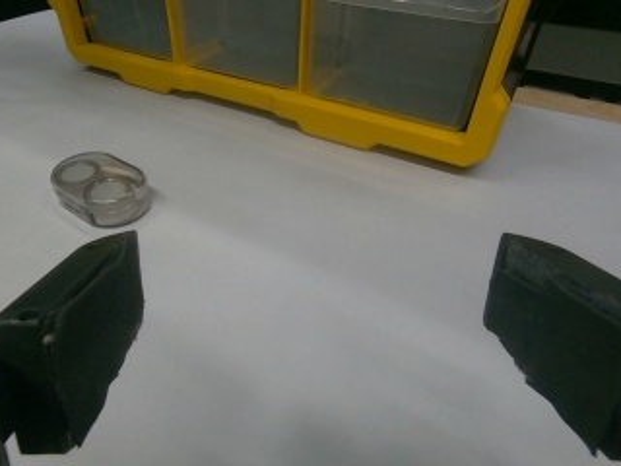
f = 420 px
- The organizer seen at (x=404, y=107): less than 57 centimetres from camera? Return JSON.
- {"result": true}
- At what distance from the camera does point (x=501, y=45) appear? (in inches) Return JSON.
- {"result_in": 9.2}
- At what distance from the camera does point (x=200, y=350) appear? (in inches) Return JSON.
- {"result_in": 7.0}
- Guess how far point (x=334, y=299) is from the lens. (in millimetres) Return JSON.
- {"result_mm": 202}
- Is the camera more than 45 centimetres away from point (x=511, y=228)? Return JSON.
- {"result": false}
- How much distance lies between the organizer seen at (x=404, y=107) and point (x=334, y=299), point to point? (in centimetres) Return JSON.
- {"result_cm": 15.0}
